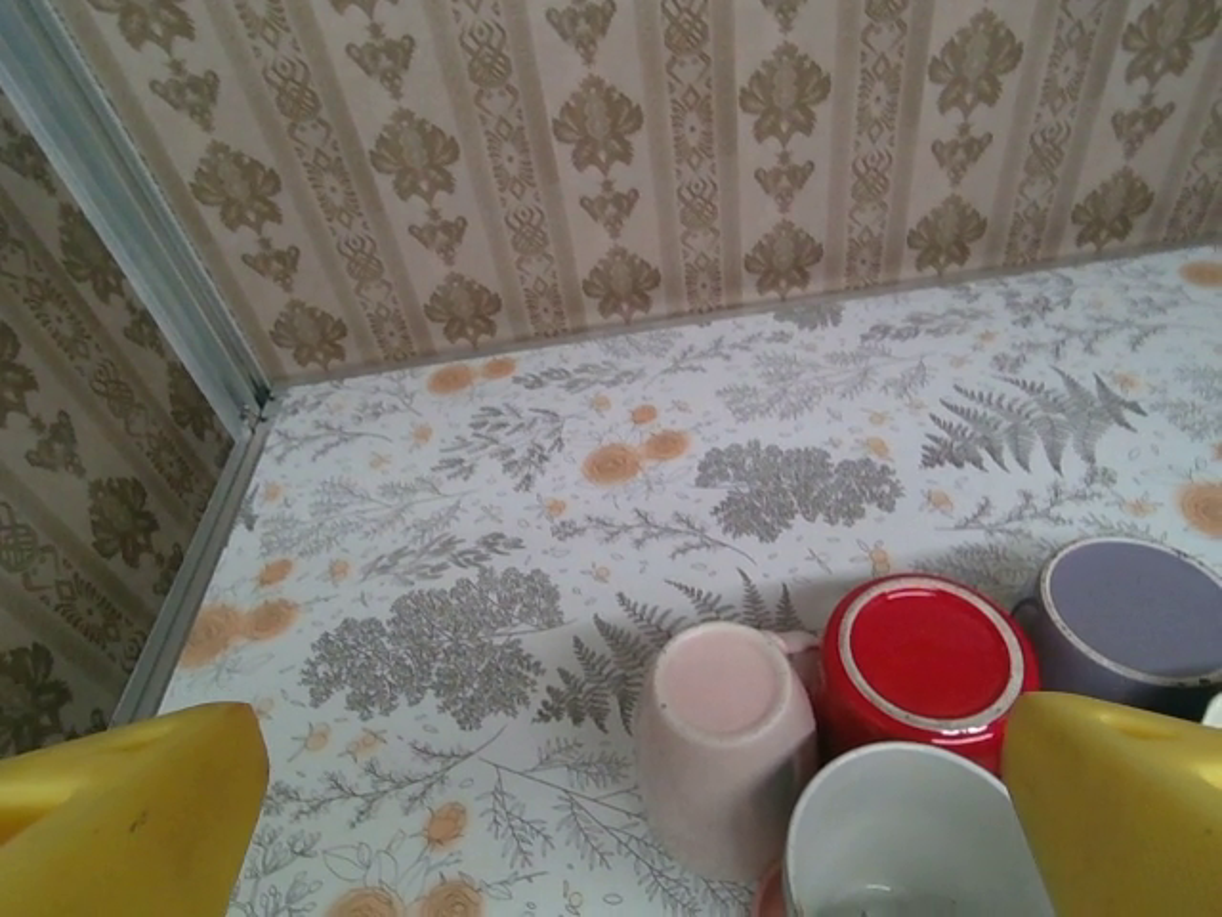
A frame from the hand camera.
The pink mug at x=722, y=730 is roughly 6.8 centimetres across.
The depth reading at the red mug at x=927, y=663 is 29.3 centimetres.
